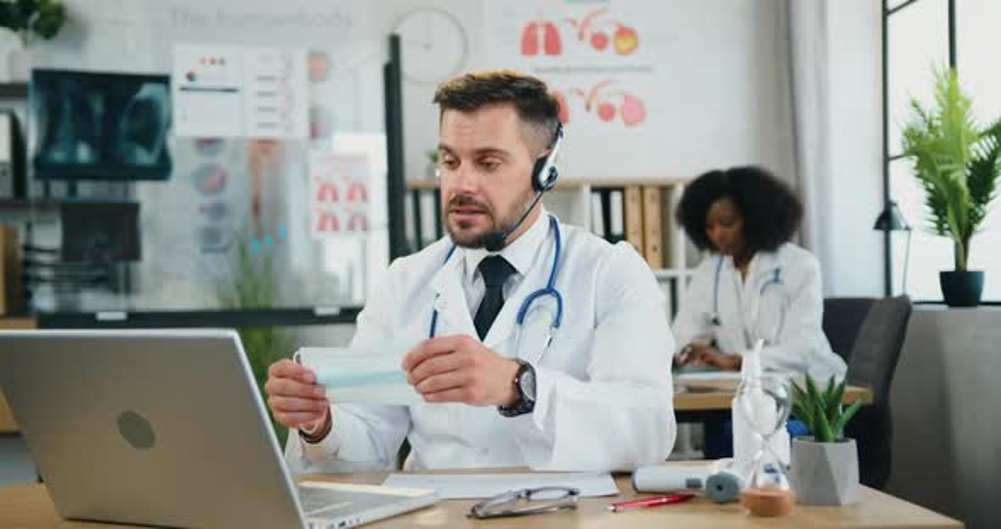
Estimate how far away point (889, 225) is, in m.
4.617
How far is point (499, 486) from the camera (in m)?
1.594
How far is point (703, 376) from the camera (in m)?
3.385
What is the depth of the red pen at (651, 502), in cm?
142.5
